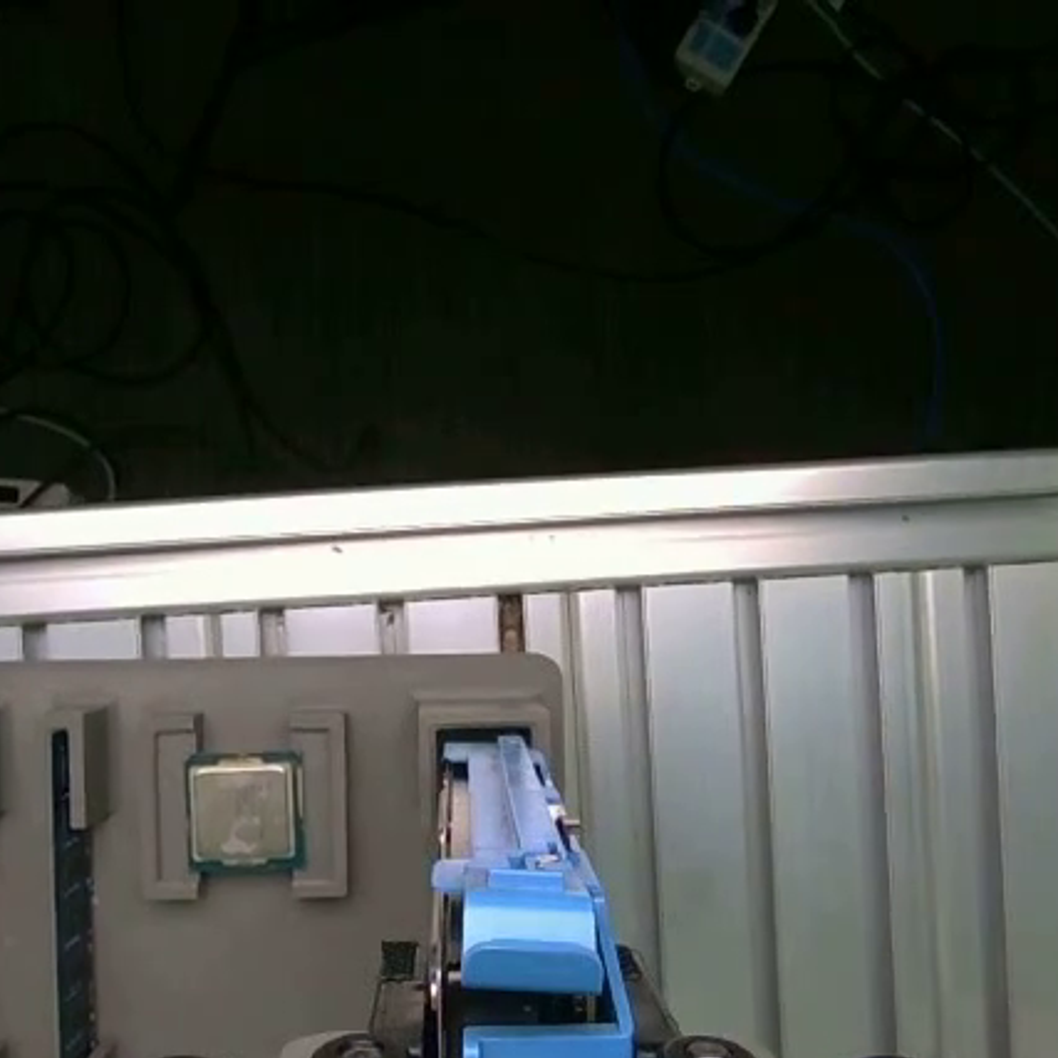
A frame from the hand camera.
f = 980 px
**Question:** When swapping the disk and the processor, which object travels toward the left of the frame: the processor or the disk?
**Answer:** the disk

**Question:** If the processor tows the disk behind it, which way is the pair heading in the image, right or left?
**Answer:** left

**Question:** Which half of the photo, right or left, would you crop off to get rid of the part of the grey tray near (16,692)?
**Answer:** left

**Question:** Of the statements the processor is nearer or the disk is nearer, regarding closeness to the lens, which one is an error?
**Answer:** the processor is nearer

